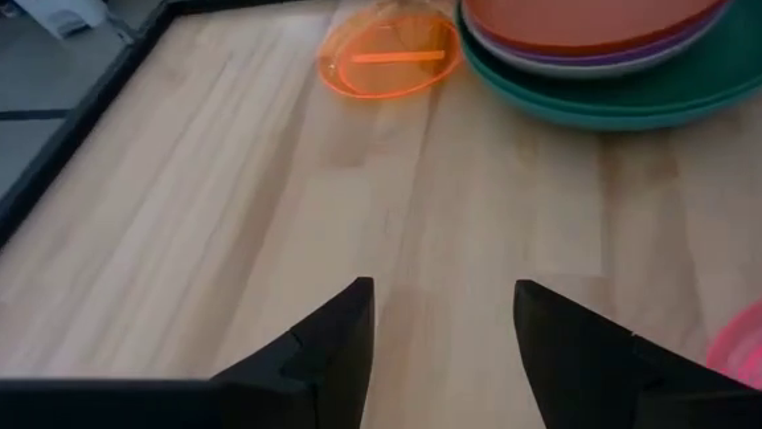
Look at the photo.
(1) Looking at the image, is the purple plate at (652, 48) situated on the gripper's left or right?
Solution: right
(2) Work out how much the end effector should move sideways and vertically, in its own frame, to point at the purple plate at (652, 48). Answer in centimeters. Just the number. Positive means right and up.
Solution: 15.0, 7.3
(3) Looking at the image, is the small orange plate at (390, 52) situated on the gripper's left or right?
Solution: left
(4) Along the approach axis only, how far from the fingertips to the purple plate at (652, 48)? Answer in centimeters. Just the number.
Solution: 21.4
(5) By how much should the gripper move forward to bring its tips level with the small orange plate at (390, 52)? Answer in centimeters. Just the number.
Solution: 36.3
